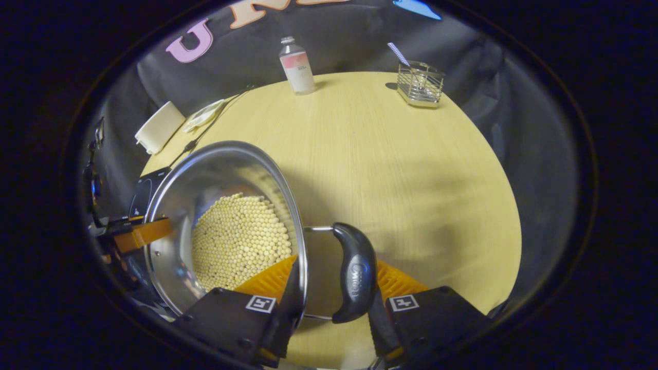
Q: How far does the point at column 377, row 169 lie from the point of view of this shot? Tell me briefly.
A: The depth is 8 inches.
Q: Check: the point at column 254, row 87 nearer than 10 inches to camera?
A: no
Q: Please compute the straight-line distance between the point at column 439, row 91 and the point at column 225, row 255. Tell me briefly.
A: I'd say 19 inches.
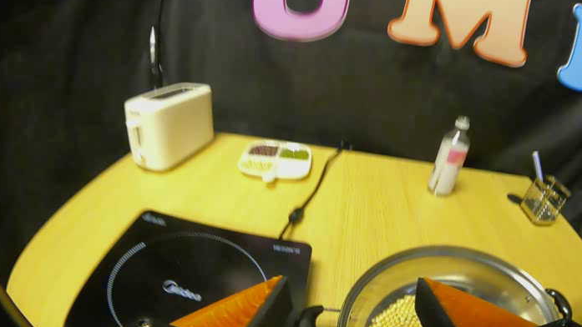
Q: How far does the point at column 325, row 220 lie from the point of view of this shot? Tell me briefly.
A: The depth is 17 inches.
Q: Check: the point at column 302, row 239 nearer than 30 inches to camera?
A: yes
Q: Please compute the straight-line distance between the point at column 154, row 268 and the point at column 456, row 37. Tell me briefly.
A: I'd say 28 inches.
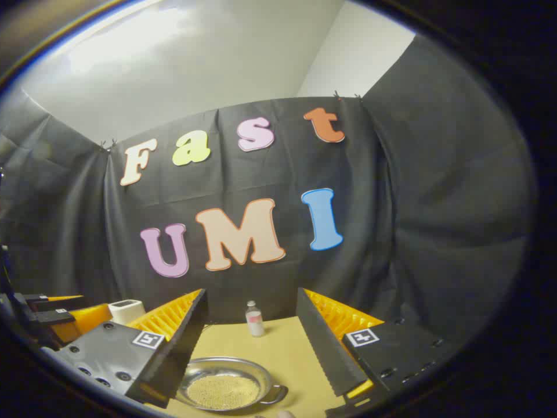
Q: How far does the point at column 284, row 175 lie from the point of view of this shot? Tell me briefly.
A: The depth is 35 inches.
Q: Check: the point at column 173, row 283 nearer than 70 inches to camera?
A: yes
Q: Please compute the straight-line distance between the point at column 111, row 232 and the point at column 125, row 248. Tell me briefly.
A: I'd say 7 inches.
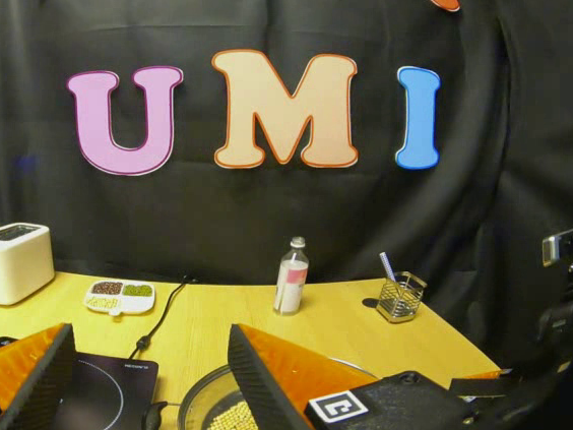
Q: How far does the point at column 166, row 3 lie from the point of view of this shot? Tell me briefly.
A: The depth is 23 inches.
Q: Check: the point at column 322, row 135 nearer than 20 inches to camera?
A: no
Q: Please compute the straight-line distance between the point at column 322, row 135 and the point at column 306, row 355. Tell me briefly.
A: I'd say 27 inches.
